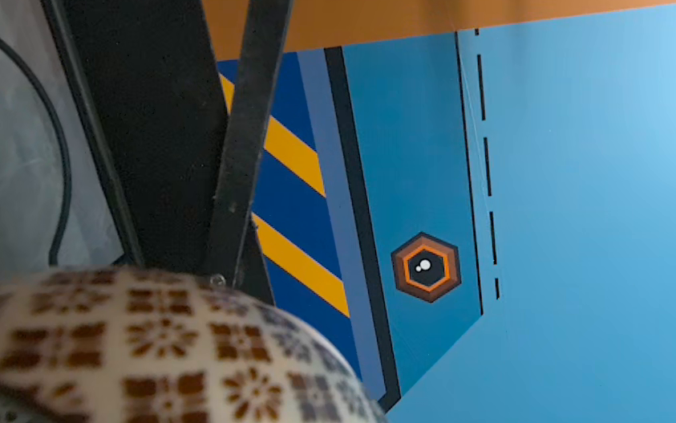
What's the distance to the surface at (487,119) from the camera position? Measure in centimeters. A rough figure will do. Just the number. 30
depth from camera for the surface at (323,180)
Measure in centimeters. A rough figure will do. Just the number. 34
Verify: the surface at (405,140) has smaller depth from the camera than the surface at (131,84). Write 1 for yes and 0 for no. 0
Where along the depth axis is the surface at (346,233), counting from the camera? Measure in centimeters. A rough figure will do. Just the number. 35
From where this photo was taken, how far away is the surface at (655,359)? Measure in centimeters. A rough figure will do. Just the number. 33
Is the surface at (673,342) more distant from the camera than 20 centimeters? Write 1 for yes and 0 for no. 1
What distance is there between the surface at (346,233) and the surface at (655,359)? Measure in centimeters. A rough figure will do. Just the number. 22
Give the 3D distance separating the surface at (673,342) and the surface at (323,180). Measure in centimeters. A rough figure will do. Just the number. 25
